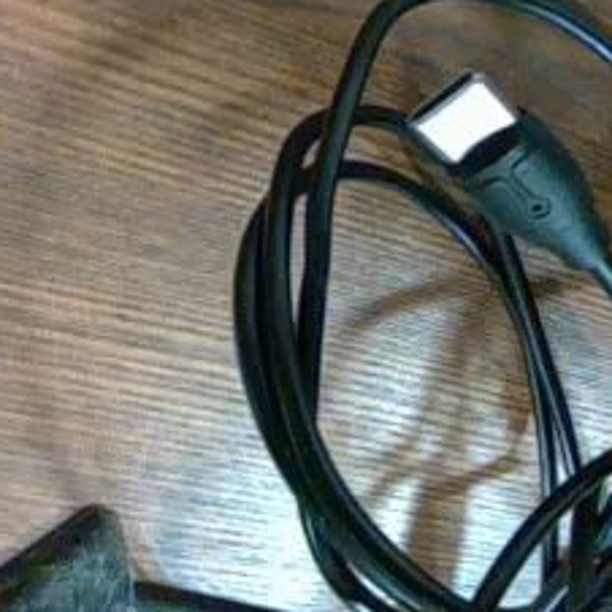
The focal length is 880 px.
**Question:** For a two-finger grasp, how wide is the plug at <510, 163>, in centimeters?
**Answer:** 1.6

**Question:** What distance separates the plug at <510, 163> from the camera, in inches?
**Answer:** 5.0

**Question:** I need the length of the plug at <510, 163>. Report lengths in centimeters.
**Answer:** 3.7

